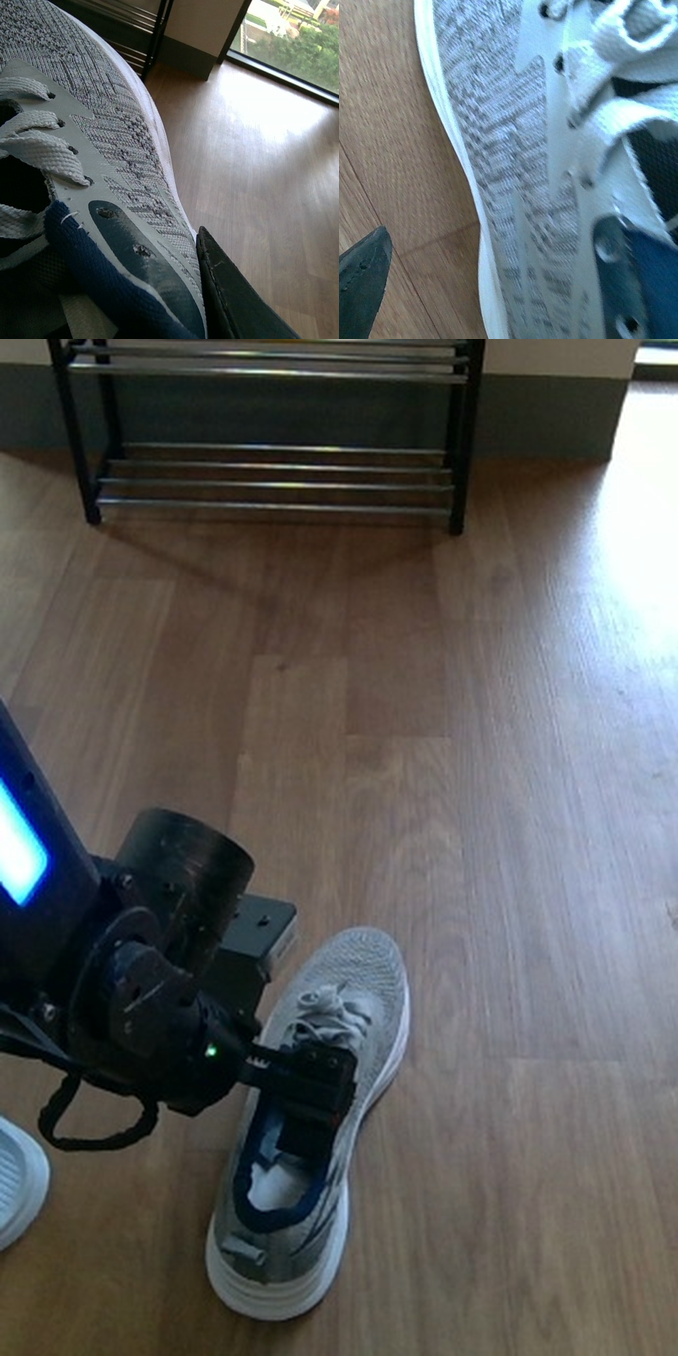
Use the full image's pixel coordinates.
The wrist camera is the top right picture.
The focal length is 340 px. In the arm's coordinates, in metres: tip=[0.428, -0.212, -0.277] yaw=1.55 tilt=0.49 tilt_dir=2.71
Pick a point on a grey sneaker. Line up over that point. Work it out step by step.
Grey sneaker: at (503, 155)
Spot straight below the gripper: (523, 238)
Gap right in the image ≈ -0.008 m
Gap up in the image ≈ 0.025 m
Image right, in the arm's axes = (cos(yaw), sin(yaw)) = (cos(1.55), sin(1.55)) = (0.021, 1.000)
Image up, in the arm's axes = (-sin(yaw), cos(yaw)) = (-1.000, 0.021)
Move = gap right * image right + gap up * image up = -0.008 * (0.021, 1.000) + 0.025 * (-1.000, 0.021) = (-0.025, -0.007) m
Goal = tip + move = (0.428, -0.212) + (-0.025, -0.007) = (0.403, -0.219) m
Length of the move = sqrt((-0.025)^2 + (-0.007)^2) = 0.026 m
Lined up to begin with (within 0.02 m)? 0.026 >= 0.02, so no
